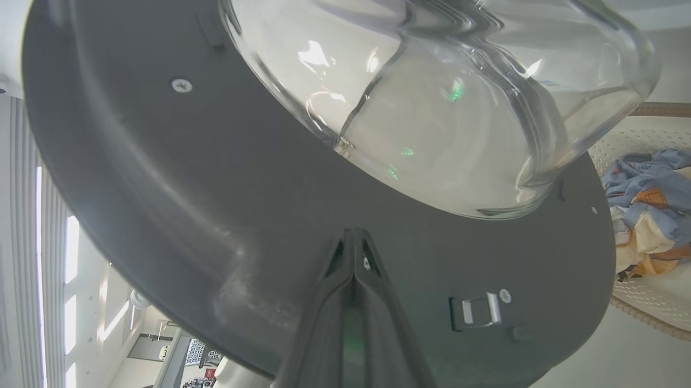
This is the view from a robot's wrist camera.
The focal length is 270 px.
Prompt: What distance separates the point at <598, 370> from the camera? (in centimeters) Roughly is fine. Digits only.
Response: 37

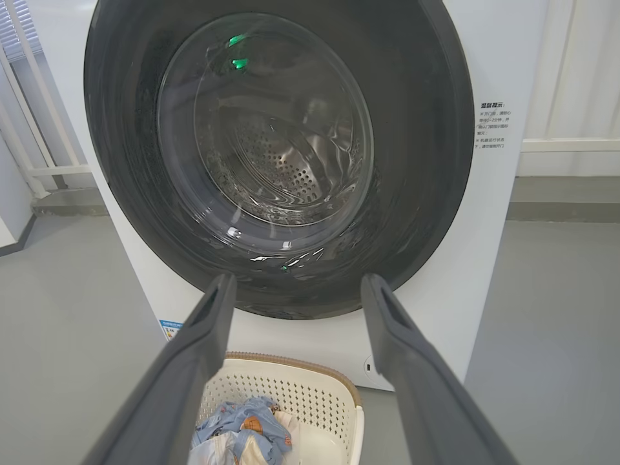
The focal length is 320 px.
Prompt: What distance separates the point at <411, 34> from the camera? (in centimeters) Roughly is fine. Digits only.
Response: 26

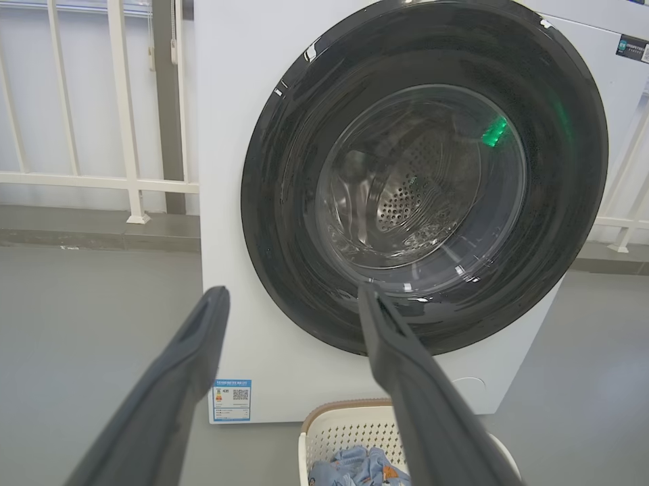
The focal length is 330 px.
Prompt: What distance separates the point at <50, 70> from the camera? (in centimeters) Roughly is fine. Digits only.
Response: 88

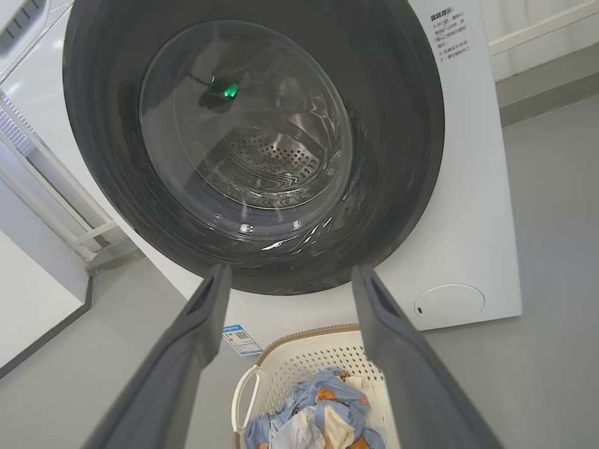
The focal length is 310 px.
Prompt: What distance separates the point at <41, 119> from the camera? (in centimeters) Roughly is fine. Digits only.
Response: 39

